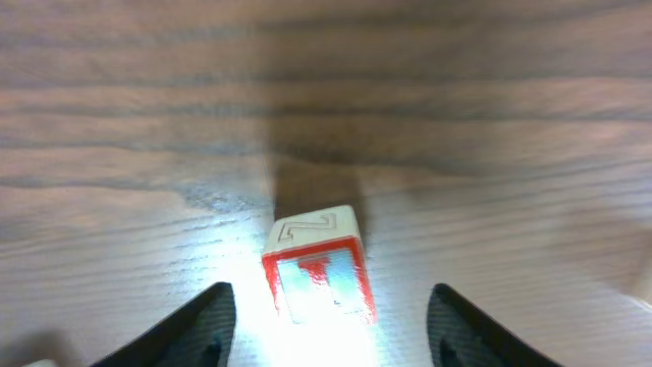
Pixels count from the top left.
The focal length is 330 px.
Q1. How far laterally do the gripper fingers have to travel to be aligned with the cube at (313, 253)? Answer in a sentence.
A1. The horizontal offset in the image from the tool tip to the cube at (313, 253) is 0.3 centimetres to the left.

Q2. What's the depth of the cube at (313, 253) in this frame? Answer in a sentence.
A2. Along the camera's viewing axis, the cube at (313, 253) is 9.6 centimetres out.

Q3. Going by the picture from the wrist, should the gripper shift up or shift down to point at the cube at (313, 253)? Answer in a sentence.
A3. The gripper, to aim squarely at the cube at (313, 253), must move in the image up.

